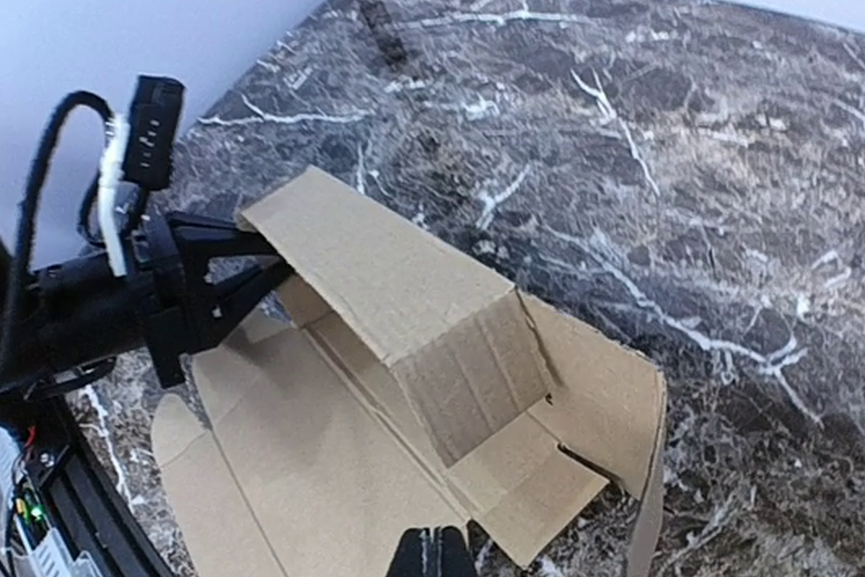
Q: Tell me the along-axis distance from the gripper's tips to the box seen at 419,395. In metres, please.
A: About 0.069 metres.
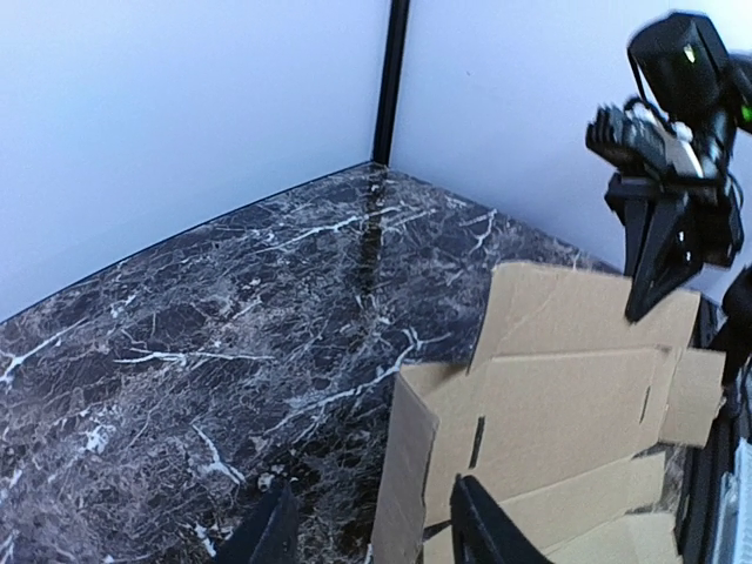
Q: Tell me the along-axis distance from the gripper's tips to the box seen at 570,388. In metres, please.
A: About 0.105 metres.
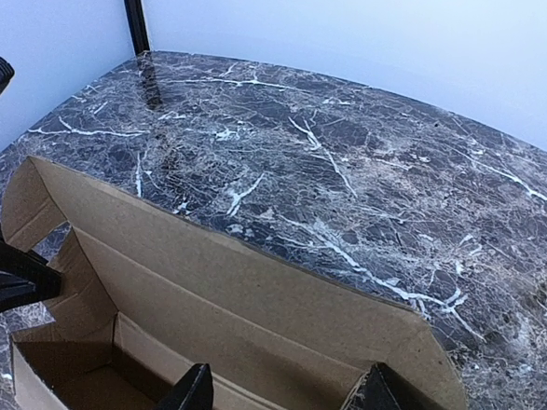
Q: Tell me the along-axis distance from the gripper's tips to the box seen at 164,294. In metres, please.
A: About 0.048 metres.
